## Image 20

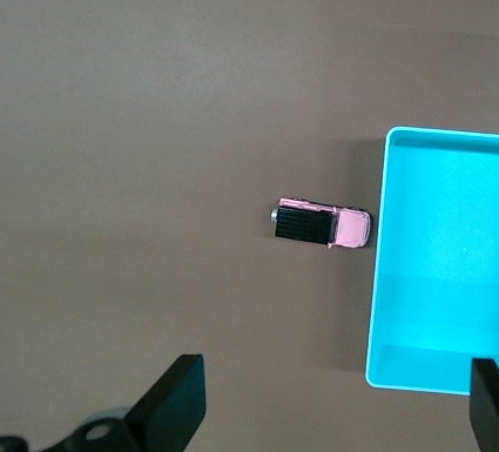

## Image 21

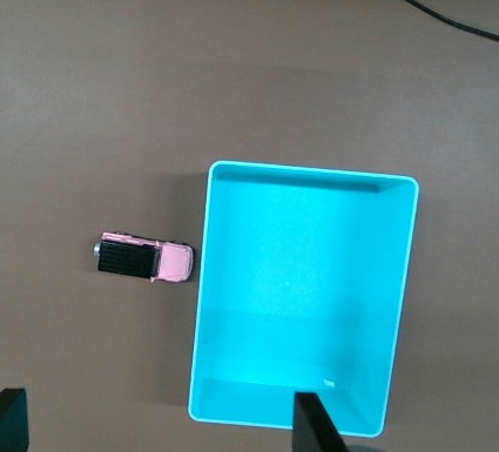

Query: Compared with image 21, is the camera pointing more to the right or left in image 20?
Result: left
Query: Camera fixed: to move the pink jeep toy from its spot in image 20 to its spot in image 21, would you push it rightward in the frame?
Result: no
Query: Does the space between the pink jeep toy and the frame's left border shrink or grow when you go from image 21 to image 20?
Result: grow
